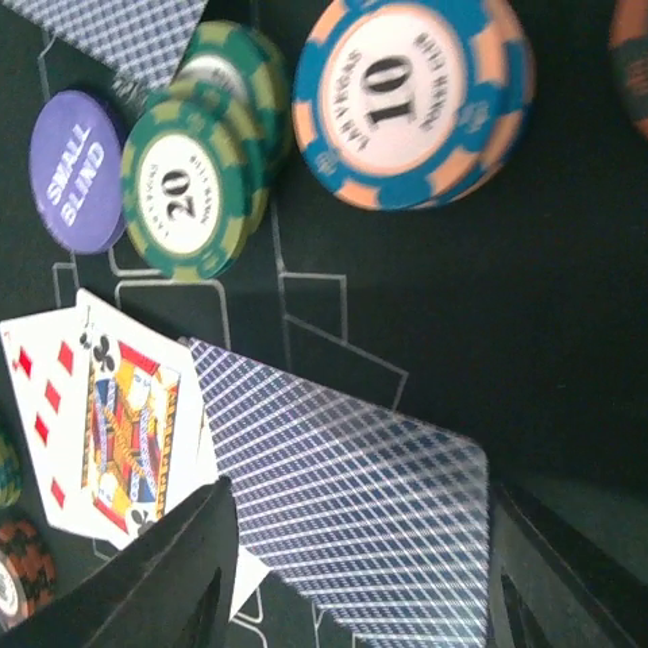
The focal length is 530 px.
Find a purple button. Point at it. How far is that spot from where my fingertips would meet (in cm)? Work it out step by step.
Where the fingertips would meet: pixel (359, 509), depth ≈ 9.6 cm
Purple button: pixel (74, 154), depth ≈ 15.4 cm
Forward = object depth − fingertip depth = 15.4 − 9.6 = 5.8 cm
Right of the fingertips ≈ -8.2 cm
Down from the fingertips ≈ -8.4 cm
Total distance = √(forward² + right² + down²) = √(5.8² + (-8.2)² + (-8.4)²) = 13.1 cm
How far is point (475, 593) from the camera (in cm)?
11.5
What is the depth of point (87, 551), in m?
0.205
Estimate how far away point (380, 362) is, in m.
0.119
